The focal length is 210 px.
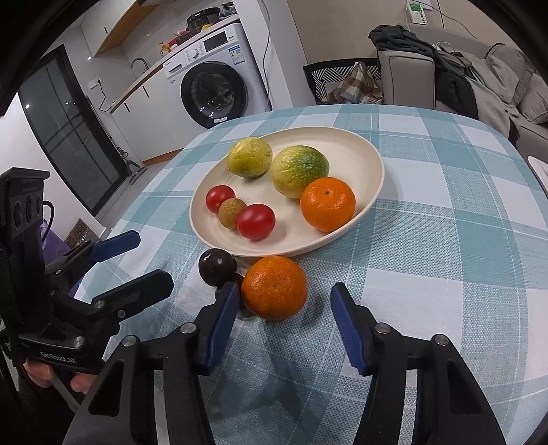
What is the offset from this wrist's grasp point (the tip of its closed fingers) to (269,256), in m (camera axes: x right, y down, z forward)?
(-0.011, -0.024, 0.003)

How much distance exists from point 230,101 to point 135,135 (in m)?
1.253

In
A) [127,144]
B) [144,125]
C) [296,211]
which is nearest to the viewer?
[296,211]

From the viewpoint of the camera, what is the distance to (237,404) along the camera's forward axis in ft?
0.338

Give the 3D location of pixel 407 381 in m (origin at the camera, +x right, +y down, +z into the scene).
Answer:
(0.073, 0.085, 0.086)

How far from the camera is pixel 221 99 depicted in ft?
3.797

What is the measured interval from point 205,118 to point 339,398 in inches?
56.21

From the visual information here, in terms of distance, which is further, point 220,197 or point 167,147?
point 167,147

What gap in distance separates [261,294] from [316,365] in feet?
0.185

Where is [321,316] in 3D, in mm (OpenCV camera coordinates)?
(24, 52, 130)

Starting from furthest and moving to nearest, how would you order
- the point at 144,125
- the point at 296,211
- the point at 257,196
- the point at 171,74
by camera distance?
the point at 144,125
the point at 171,74
the point at 257,196
the point at 296,211

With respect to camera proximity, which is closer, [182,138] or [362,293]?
[362,293]

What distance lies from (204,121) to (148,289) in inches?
53.37

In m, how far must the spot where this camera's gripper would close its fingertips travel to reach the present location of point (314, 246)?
0.037

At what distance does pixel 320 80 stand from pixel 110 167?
2213 millimetres

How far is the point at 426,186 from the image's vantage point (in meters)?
0.169

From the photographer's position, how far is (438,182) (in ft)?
0.550

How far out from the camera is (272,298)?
114 mm

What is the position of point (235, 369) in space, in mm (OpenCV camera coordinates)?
(-33, 90, 120)

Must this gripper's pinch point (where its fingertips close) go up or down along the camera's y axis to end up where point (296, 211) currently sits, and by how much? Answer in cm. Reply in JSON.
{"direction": "up", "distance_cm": 6.0}

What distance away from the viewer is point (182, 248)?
0.210 meters

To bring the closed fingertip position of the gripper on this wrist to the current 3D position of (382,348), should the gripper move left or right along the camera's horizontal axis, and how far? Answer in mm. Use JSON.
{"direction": "right", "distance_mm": 36}

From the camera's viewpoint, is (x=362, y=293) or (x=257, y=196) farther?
(x=257, y=196)

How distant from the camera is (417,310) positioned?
0.362 feet

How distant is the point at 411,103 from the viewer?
581 millimetres

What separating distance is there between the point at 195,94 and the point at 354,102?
101.1 centimetres

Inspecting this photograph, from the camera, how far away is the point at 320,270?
0.151 metres
